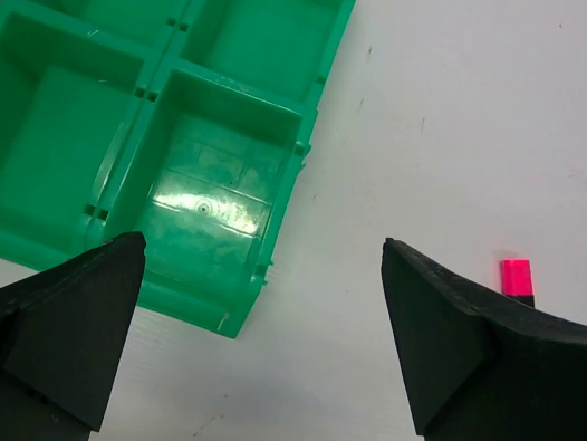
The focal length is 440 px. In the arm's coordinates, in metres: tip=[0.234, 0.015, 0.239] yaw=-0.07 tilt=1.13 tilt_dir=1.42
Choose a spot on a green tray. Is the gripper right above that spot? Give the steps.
Green tray: pixel (140, 87)
Where the gripper would land: (228, 280)
Error right in the picture ≈ -0.070 m
Error up in the picture ≈ 0.128 m
Picture right, in the arm's axes = (cos(yaw), sin(yaw)) = (cos(-0.07), sin(-0.07)) = (0.998, -0.070)
Picture up, in the arm's axes = (-sin(yaw), cos(yaw)) = (0.070, 0.998)
Move = error right * picture right + error up * picture up = -0.070 * (0.998, -0.070) + 0.128 * (0.070, 0.998) = (-0.061, 0.133) m
Goal = tip + move = (0.234, 0.015) + (-0.061, 0.133) = (0.173, 0.148) m
Distance to move = sqrt((-0.061)^2 + 0.133^2) = 0.146 m
Lined up (within 0.02 m)? 0.146 >= 0.02, so no
